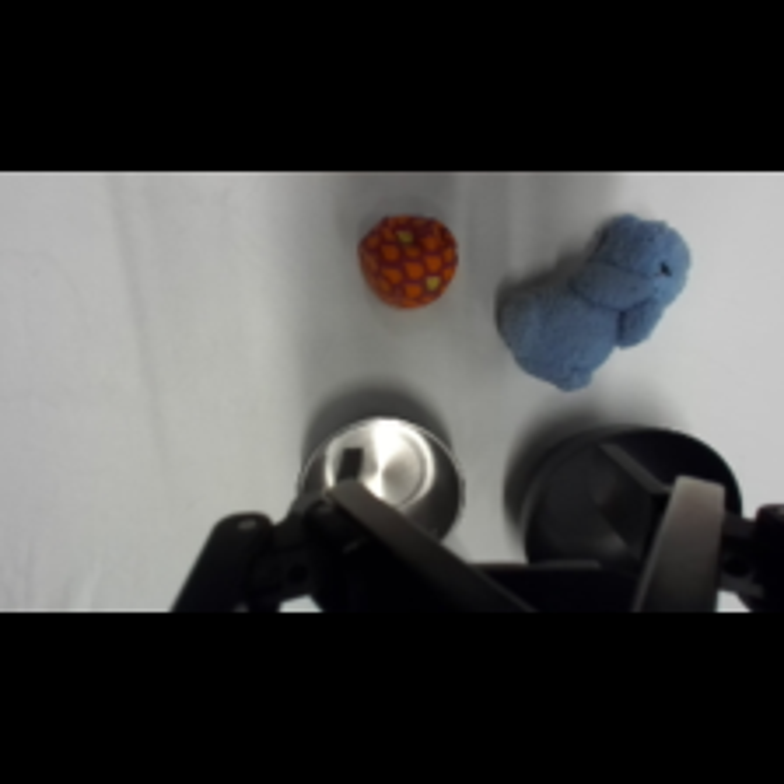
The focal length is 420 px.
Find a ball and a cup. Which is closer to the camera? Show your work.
Ball: pixel (411, 260), depth ≈ 28.8 cm
Cup: pixel (383, 467), depth ≈ 37.7 cm
Comparison: 28.8 < 37.7
Answer: ball
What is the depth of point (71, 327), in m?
0.34
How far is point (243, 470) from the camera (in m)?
0.37
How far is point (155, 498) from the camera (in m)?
0.38
